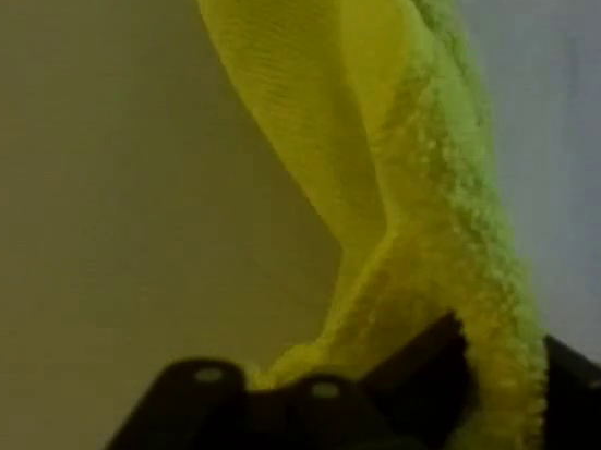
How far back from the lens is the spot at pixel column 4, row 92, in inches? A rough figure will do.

It's 9 in away.

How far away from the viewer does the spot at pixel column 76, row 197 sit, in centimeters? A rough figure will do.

Maybe 24 cm.

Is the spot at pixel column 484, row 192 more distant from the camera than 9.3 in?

nope

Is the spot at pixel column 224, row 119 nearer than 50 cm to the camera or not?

yep

